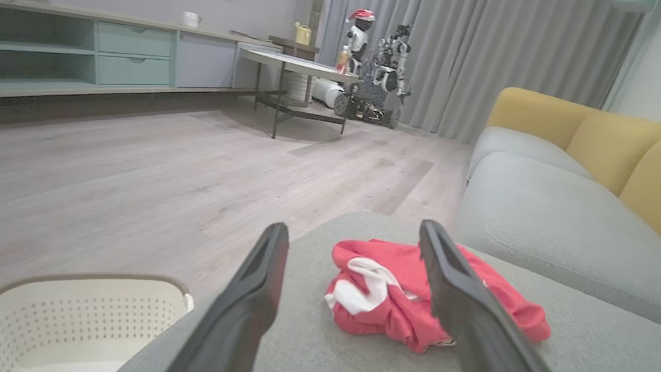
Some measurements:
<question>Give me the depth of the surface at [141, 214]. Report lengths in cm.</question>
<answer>106.9 centimetres from the camera.</answer>
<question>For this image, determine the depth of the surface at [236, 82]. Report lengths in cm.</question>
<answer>Roughly 251.5 centimetres.</answer>
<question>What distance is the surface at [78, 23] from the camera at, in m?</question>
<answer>It's about 1.605 metres away.</answer>
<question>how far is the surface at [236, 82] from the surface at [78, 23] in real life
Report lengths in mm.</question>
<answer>Around 1030 millimetres, point to point.</answer>
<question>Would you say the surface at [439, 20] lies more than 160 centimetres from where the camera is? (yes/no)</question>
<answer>Yes.</answer>
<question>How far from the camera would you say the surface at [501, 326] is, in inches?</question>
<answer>2.6 inches.</answer>
